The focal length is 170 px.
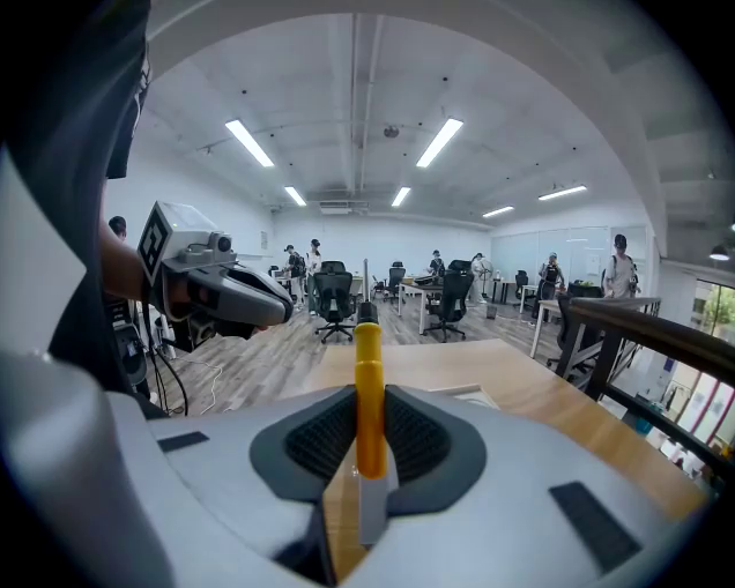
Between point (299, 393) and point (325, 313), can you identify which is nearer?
point (299, 393)

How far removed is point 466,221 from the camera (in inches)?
205.21

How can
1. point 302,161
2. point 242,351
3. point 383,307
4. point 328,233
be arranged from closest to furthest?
point 242,351
point 302,161
point 383,307
point 328,233

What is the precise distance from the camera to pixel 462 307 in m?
2.317

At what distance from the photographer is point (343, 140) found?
247.0 centimetres

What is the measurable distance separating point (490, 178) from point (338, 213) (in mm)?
4519

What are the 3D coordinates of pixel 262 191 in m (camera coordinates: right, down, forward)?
(-2.819, -2.796, 3.954)

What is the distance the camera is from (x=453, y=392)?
31.2cm

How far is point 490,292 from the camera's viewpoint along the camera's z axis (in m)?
4.997

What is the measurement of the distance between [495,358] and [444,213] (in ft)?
19.137

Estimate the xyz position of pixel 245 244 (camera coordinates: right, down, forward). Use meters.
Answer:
(-3.230, -1.336, 4.029)

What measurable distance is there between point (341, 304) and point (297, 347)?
2.811ft

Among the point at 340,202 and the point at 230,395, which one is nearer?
the point at 230,395

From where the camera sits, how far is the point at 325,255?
5519 millimetres

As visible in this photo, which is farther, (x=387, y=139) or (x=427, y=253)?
(x=427, y=253)

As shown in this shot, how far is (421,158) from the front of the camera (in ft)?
7.464

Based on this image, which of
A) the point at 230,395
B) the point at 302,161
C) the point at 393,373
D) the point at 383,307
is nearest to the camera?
the point at 393,373

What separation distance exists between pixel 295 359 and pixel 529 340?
369.0 centimetres

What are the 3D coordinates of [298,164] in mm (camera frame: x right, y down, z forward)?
(-1523, -2884, 3254)

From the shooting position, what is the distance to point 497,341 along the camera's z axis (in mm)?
695

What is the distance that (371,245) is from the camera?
5.496 m

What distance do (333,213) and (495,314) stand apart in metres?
5.244

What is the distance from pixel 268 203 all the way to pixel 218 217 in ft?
5.881
